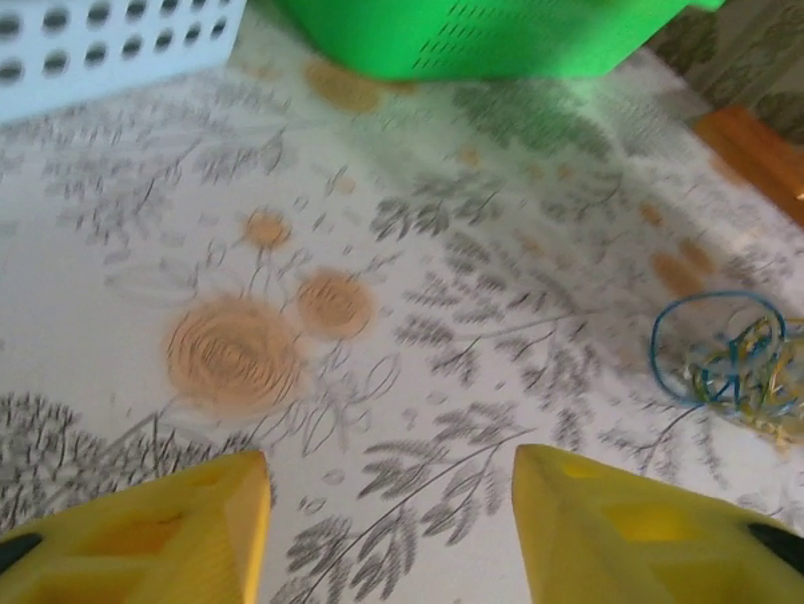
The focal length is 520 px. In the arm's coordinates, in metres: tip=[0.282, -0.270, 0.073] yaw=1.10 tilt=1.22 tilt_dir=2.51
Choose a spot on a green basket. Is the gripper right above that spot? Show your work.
Green basket: at (484, 18)
Going straight down, the gripper lands at: (301, 556)
Error right in the image ≈ 0.055 m
Error up in the image ≈ 0.248 m
Image right, in the arm's axes = (cos(yaw), sin(yaw)) = (cos(1.10), sin(1.10)) = (0.454, 0.891)
Image up, in the arm's axes = (-sin(yaw), cos(yaw)) = (-0.891, 0.454)
Move = error right · image right + error up · image up = 0.055 · (0.454, 0.891) + 0.248 · (-0.891, 0.454) = (-0.196, 0.162) m
Target = tip + move = (0.282, -0.270) + (-0.196, 0.162) = (0.086, -0.108) m
Length of the move = √((-0.196)² + 0.162²) = 0.254 m
Lined up (within 0.02 m)? 0.254 ≥ 0.02, so no
